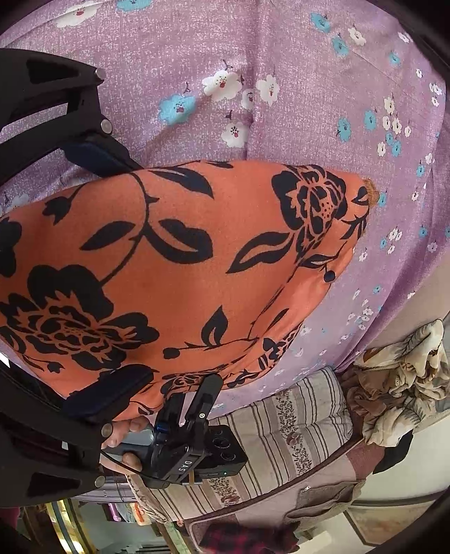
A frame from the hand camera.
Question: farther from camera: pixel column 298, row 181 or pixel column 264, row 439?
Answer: Pixel column 264, row 439

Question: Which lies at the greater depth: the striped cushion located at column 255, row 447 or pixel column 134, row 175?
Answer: The striped cushion located at column 255, row 447

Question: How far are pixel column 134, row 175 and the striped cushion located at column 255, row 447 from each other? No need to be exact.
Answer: 691 mm

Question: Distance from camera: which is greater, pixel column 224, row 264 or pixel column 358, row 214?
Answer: Pixel column 358, row 214

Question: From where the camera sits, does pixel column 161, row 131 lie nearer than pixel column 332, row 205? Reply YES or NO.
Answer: YES

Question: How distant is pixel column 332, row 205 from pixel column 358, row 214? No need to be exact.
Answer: 33 mm

